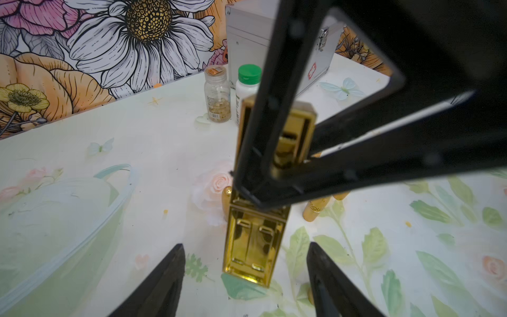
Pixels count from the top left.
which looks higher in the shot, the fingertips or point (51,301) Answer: The fingertips.
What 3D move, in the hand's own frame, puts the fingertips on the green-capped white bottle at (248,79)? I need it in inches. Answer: Left: 0.0 inches; up: 2.2 inches; forward: 10.0 inches.
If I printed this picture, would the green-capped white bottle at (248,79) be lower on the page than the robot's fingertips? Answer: No.
